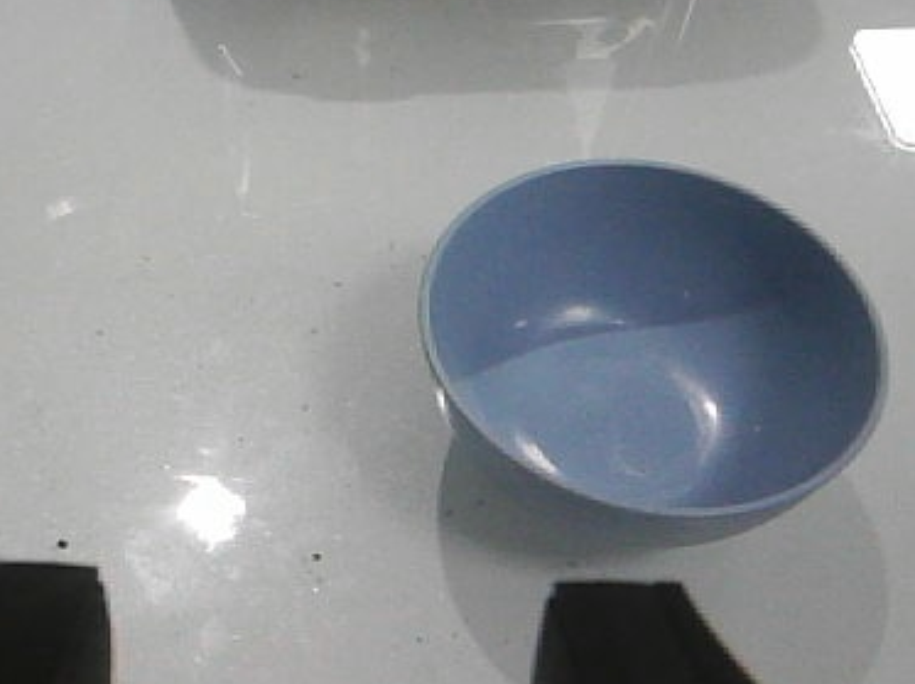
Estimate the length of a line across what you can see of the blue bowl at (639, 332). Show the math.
Physical size: about 13.4 cm
Opposite edges: (445, 237), (862, 445)
Apparent size = sqrt((862 - 445)^2 + (445 - 237)^2) = 466 px
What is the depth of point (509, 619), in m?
0.357
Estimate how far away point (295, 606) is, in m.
0.357
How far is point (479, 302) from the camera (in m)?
0.396
